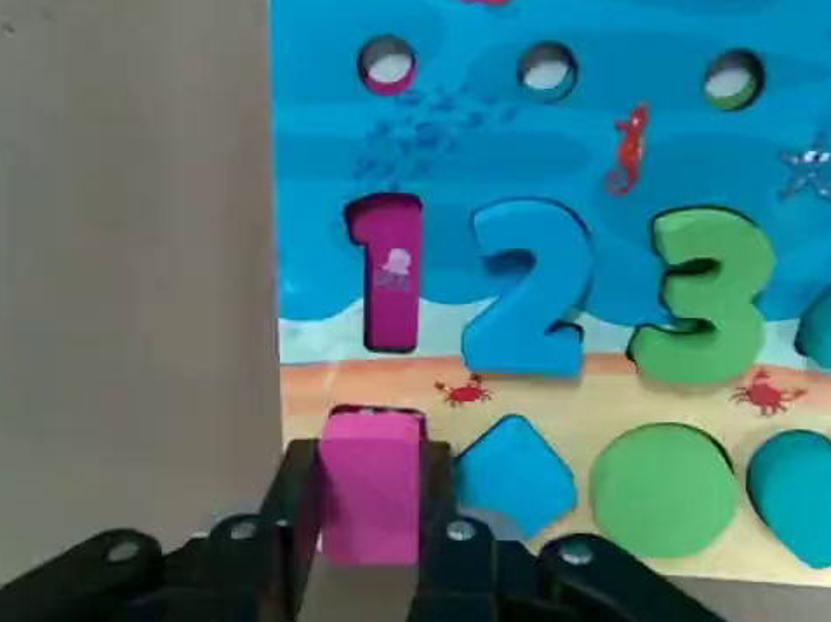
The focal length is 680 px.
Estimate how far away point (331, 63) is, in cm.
13.0
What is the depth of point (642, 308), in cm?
14.3
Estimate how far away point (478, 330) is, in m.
0.144
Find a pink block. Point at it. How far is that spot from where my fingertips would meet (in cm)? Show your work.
Where the fingertips would meet: pixel (372, 476), depth ≈ 15.6 cm
Pink block: pixel (371, 483), depth ≈ 14.5 cm
Ahead = object depth − fingertip depth = 14.5 − 15.6 = -1.1 cm
Right of the fingertips ≈ 0.0 cm
Down from the fingertips ≈ -0.2 cm
Distance = √(ahead² + right² + down²) = √((-1.1)² + 0.0² + (-0.2)²) = 1.1 cm
